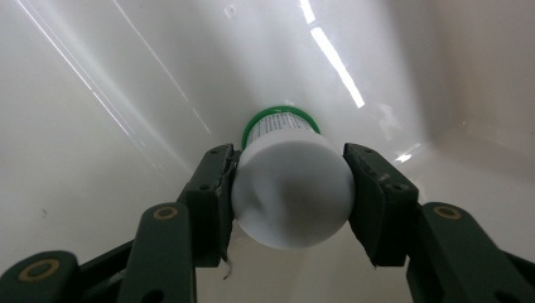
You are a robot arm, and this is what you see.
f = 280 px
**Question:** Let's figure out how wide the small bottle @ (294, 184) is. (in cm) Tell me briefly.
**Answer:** To fit around the small bottle @ (294, 184), the fingers should spread 3.6 cm.

